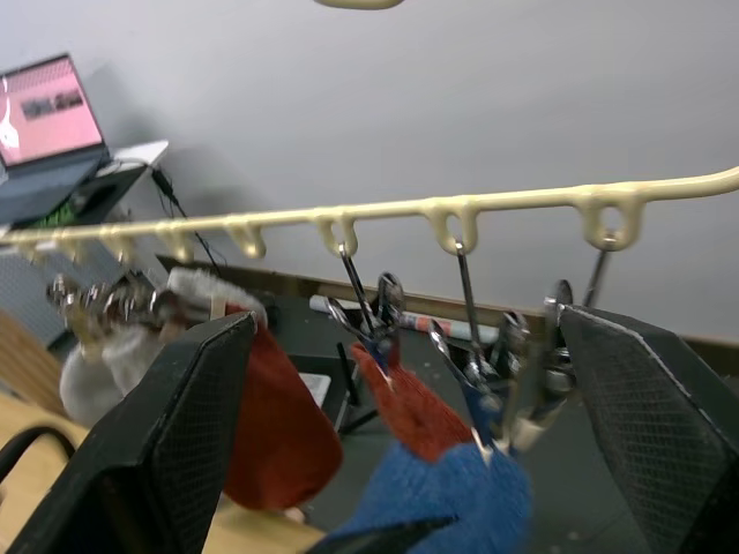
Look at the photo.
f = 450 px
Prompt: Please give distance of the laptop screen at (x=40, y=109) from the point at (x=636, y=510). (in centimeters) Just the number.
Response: 136.2

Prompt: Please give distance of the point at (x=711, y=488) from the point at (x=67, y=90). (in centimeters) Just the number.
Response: 132.1

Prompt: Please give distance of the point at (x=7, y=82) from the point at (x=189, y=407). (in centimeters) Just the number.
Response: 137.6

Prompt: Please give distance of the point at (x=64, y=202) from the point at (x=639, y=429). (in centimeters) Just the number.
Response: 112.7

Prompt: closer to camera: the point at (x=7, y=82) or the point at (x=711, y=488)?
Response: point at (x=711, y=488)

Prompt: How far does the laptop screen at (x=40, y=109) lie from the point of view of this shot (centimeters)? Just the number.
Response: 105.9

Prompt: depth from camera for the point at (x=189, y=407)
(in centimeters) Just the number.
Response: 6.8

